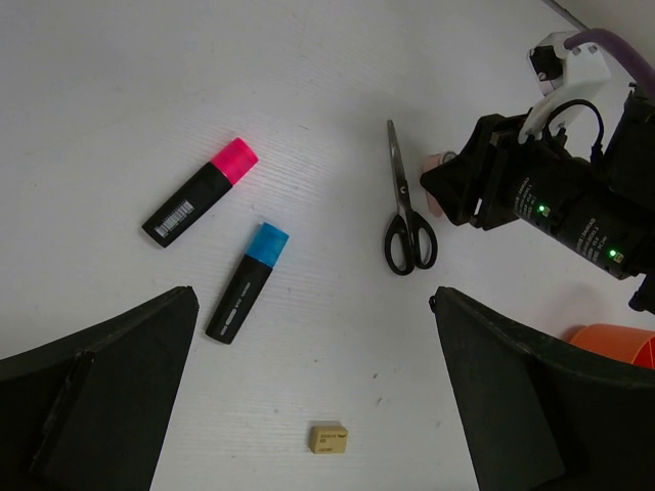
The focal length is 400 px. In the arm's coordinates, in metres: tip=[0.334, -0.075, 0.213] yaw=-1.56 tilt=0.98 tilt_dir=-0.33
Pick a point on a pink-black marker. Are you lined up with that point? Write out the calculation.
Pink-black marker: at (221, 173)
Where the gripper would land if lowered straight down: (213, 273)
Offset right in the picture ~ 0.003 m
Offset up in the picture ~ 0.080 m
Picture right, in the arm's axes = (cos(yaw), sin(yaw)) = (cos(-1.56), sin(-1.56)) = (0.011, -1.000)
Picture up, in the arm's axes = (-sin(yaw), cos(yaw)) = (1.000, 0.011)
Move = offset right * picture right + offset up * picture up = 0.003 * (0.011, -1.000) + 0.080 * (1.000, 0.011) = (0.080, -0.002) m
New position = tip + move = (0.334, -0.075) + (0.080, -0.002) = (0.414, -0.077) m
Length of the move = sqrt(0.080**2 + (-0.002)**2) = 0.080 m
Lined up (within 0.02 m)? 0.080 >= 0.02, so no
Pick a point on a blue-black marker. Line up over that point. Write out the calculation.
Blue-black marker: at (253, 271)
Where the gripper would land if lowered straight down: (213, 273)
Offset right in the picture ~ 0.029 m
Offset up in the picture ~ 0.002 m
Picture right, in the arm's axes = (cos(yaw), sin(yaw)) = (cos(-1.56), sin(-1.56)) = (0.011, -1.000)
Picture up, in the arm's axes = (-sin(yaw), cos(yaw)) = (1.000, 0.011)
Move = offset right * picture right + offset up * picture up = 0.029 * (0.011, -1.000) + 0.002 * (1.000, 0.011) = (0.002, -0.029) m
New position = tip + move = (0.334, -0.075) + (0.002, -0.029) = (0.336, -0.104) m
Length of the move = sqrt(0.002**2 + (-0.029)**2) = 0.029 m
Lined up before the move (within 0.02 m)? 0.029 >= 0.02, so no
